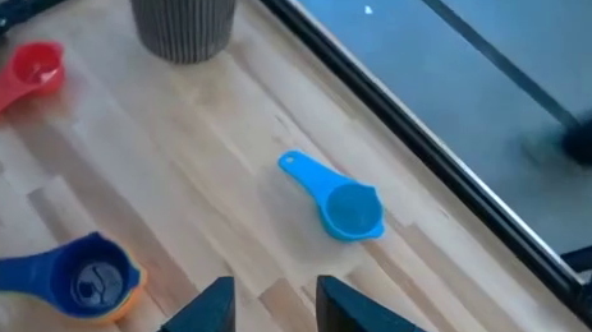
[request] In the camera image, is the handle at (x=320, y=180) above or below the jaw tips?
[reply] Above
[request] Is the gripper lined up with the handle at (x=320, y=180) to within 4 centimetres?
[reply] No
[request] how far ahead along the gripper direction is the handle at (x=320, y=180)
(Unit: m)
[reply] Roughly 0.358 metres
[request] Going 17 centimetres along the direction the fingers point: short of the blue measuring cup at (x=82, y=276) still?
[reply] Yes
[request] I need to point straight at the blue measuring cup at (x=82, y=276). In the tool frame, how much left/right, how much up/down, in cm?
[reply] Left: 17.1 centimetres, down: 14.0 centimetres
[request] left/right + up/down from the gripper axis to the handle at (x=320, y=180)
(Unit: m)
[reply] Right: 0.076 metres, down: 0.064 metres
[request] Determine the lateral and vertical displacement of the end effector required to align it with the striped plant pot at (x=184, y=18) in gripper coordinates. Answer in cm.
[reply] Left: 7.7 centimetres, up: 10.8 centimetres
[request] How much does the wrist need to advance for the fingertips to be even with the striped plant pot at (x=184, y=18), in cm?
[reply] Roughly 42.1 centimetres
